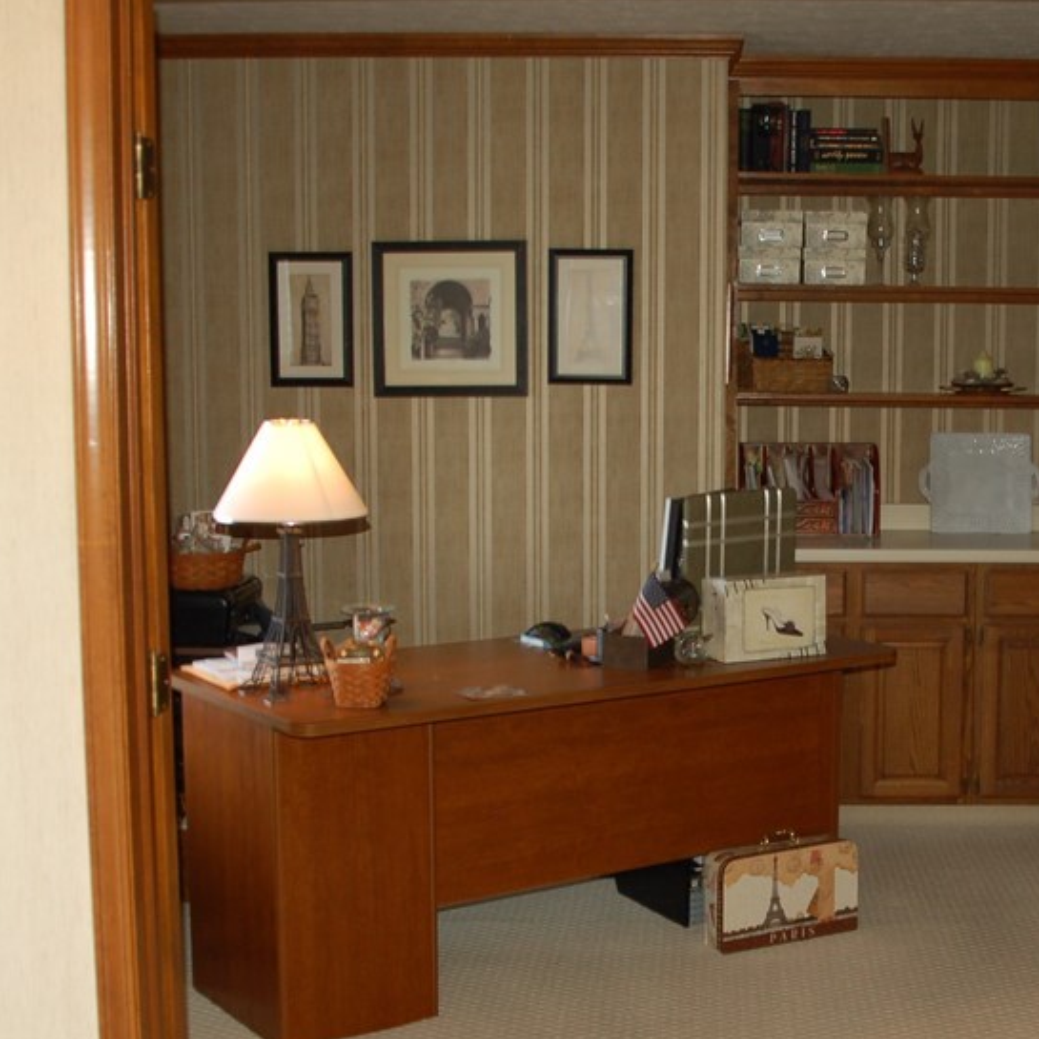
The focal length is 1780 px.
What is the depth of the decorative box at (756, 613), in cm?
450.9
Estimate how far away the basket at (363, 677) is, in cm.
392.7
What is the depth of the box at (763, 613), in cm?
450.9
